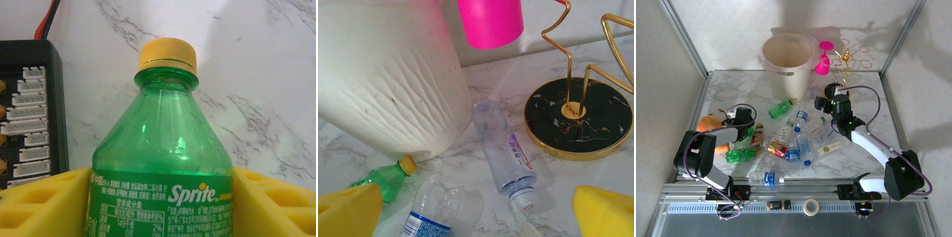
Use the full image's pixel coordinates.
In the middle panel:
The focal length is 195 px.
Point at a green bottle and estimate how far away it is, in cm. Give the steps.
Position in the image: (387, 179)
Endpoints: (377, 168), (396, 196)
Apparent size = √((396 − 377)² + (196 − 168)²) = 34 px
Real size ≈ 5.4 cm
Depth = focal length × real size / apparent size = 195 × 5.4 / 34 = 31.0 cm
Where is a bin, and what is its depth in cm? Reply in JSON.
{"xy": [387, 89], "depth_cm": 22.0}
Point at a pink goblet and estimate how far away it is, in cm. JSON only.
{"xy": [491, 19], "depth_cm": 23.2}
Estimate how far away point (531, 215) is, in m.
0.252
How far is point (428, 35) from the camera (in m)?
0.228
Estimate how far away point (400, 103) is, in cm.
24.1
